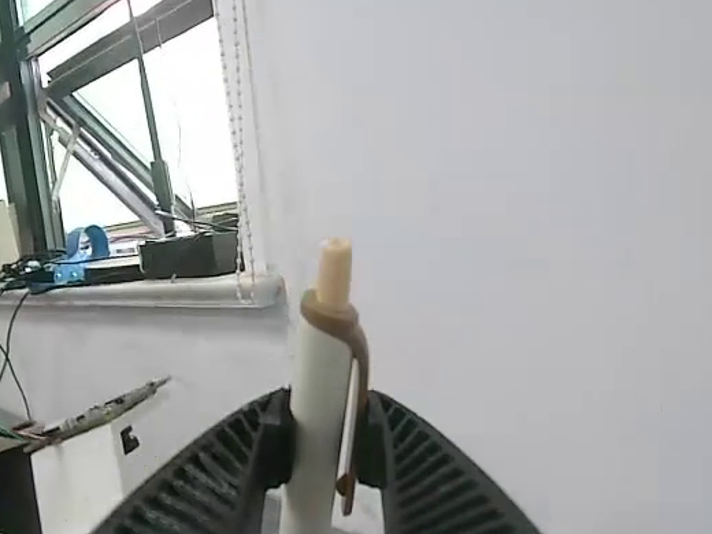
Work out whether the point at (x=612, y=527) or the cream pen at (x=319, y=364) is the more distant one.
1: the point at (x=612, y=527) 2: the cream pen at (x=319, y=364)
1
Relative to the point at (x=577, y=118), how far back does the point at (x=411, y=148) sit?
1: 93 mm 2: 56 mm
1
From the camera's viewpoint, is the point at (x=65, y=185) closer in than the point at (x=703, y=373)?
1: No 2: Yes
1
i need the depth for the point at (x=206, y=520)
1: 185 mm 2: 128 mm 3: 61 mm 4: 88 mm
4
At what distance from the camera does the point at (x=603, y=156) appear?
1: 412 mm 2: 740 mm
1
Estimate the true distance between the point at (x=206, y=520) and the cream pen at (x=319, y=364).
1: 19 mm 2: 37 mm
2
